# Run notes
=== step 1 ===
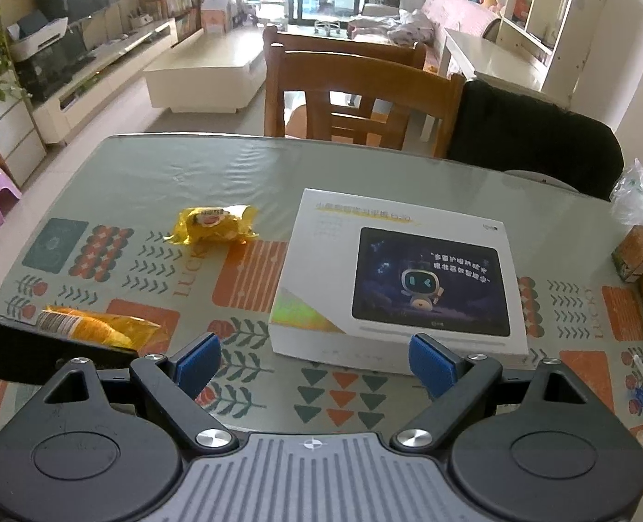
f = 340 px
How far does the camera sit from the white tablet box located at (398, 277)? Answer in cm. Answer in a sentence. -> The white tablet box located at (398, 277) appears at a camera distance of 32.7 cm.
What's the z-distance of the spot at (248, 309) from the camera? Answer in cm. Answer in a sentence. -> The z-distance from the camera to the spot at (248, 309) is 37.9 cm.
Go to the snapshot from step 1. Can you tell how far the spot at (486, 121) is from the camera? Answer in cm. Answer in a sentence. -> Along the camera's viewing axis, the spot at (486, 121) is 58.6 cm out.
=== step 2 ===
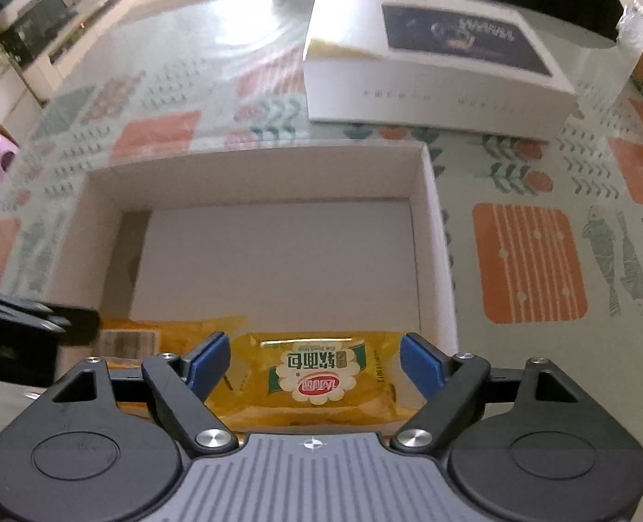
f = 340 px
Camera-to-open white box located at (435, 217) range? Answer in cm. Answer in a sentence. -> The picture puts the open white box located at (435, 217) at a depth of 17.6 cm.
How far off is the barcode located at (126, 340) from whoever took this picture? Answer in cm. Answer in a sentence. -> From where the picture was taken, the barcode located at (126, 340) is about 18.1 cm away.
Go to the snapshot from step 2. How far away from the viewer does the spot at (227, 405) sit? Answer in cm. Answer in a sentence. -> Looking through the camera, the spot at (227, 405) is about 16.1 cm away.
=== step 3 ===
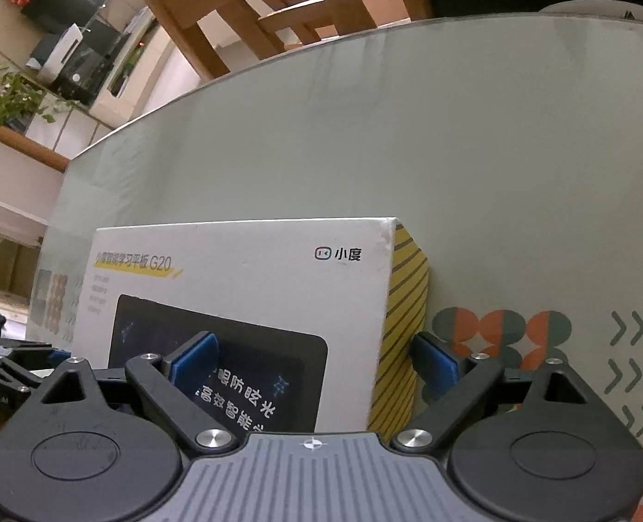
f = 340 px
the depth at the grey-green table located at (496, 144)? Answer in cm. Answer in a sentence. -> The camera is separated from the grey-green table located at (496, 144) by 18.5 cm.
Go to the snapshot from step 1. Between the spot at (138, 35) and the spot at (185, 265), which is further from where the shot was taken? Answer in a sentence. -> As for the spot at (185, 265) and the spot at (138, 35), the farther away is the spot at (138, 35).
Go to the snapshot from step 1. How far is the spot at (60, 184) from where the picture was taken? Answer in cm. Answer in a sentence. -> Along the camera's viewing axis, the spot at (60, 184) is 160.4 cm out.
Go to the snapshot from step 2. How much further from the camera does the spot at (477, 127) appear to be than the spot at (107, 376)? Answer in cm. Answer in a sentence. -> The range offset of the spot at (477, 127) beyond the spot at (107, 376) is 21.0 cm.
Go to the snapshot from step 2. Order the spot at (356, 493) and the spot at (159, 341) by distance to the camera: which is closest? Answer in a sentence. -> Between the spot at (356, 493) and the spot at (159, 341), the one that comes first in depth is the spot at (356, 493).
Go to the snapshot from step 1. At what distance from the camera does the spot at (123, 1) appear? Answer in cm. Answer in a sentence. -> The distance from the camera to the spot at (123, 1) comes out to 221.7 cm.
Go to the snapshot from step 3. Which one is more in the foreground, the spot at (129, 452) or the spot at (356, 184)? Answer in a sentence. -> Comparing the spot at (129, 452) and the spot at (356, 184), the smaller distance from the camera belongs to the spot at (129, 452).
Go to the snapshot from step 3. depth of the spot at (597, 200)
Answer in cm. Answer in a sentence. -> From where the picture was taken, the spot at (597, 200) is about 14.7 cm away.
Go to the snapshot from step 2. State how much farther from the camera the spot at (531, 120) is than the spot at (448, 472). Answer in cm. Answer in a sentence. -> Subtracting the depth of the spot at (448, 472) from that of the spot at (531, 120) gives 21.2 cm.
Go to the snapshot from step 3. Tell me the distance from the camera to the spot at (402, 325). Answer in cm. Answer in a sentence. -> The camera is separated from the spot at (402, 325) by 13.4 cm.
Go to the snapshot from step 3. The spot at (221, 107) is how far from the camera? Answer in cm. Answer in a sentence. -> In camera coordinates, the spot at (221, 107) has a depth of 32.3 cm.
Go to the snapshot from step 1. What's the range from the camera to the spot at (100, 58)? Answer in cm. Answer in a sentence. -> The picture puts the spot at (100, 58) at a depth of 203.2 cm.
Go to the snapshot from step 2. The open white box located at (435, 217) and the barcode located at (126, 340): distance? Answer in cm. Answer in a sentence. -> The distance of the open white box located at (435, 217) from the barcode located at (126, 340) is about 19.4 cm.
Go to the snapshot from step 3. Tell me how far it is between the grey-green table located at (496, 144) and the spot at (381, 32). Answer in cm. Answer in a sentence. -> Measured point to point, the grey-green table located at (496, 144) and the spot at (381, 32) are 15.7 cm apart.
